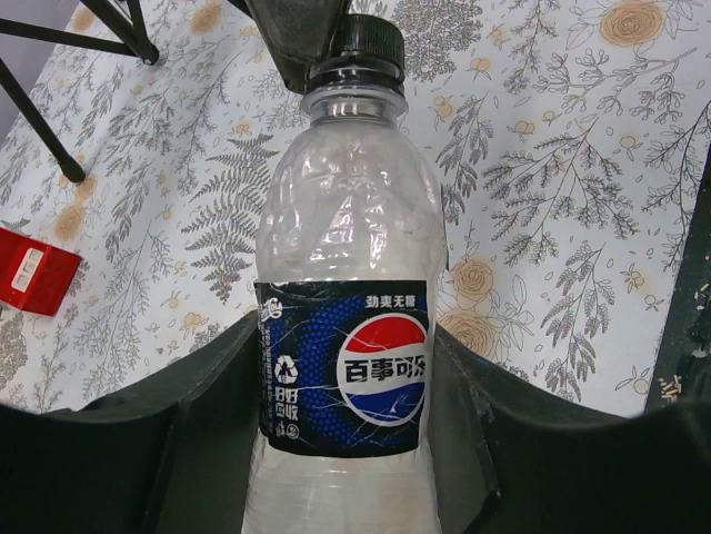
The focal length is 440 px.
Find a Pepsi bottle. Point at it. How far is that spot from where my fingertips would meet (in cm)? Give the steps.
Where the fingertips would meet: at (342, 323), depth ≈ 14.9 cm
Pepsi bottle: at (351, 236), depth ≈ 10.2 cm
Ahead = object depth - fingertip depth = 10.2 - 14.9 = -4.7 cm
Right of the fingertips ≈ 0.2 cm
Down from the fingertips ≈ -2.6 cm
Total distance = sqrt(ahead^2 + right^2 + down^2) = sqrt((-4.7)^2 + 0.2^2 + (-2.6)^2) = 5.4 cm
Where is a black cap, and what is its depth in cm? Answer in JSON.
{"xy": [367, 55], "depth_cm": 11.7}
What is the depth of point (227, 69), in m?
0.436
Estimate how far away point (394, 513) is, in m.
0.098
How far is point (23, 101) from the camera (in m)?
0.385
